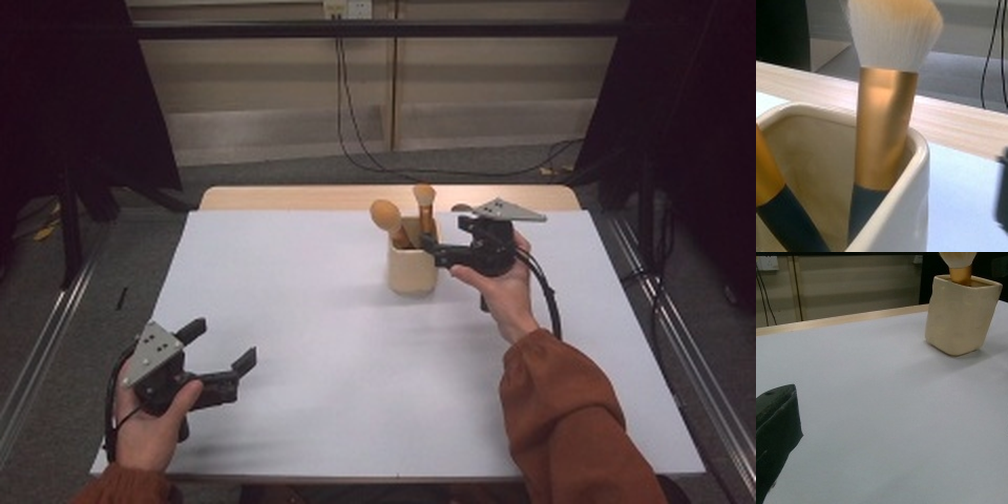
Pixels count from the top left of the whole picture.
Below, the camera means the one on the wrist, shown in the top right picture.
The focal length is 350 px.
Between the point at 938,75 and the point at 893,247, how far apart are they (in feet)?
4.79

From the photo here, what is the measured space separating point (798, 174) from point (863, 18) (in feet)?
0.31

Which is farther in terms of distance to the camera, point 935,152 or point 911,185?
point 935,152

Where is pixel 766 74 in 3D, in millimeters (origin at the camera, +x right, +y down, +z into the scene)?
(-169, -76, 494)

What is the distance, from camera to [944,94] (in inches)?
62.21

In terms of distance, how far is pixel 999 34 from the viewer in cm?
134.1

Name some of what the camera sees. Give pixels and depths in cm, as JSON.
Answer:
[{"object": "narrower flat-top brush", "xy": [890, 27], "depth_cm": 12.5}]

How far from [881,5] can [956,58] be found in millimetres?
1388

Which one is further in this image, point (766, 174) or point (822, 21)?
point (822, 21)

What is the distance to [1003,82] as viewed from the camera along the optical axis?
1.45 meters

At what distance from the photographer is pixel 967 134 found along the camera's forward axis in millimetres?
352

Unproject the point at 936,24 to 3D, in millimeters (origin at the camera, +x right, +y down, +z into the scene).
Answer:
(19, -36, 130)

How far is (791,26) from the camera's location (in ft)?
4.32

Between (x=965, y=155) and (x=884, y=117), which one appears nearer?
(x=884, y=117)

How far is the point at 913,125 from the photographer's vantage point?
1.216ft

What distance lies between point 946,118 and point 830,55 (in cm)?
136.9

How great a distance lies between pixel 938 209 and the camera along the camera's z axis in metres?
0.25

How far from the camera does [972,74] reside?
1475mm
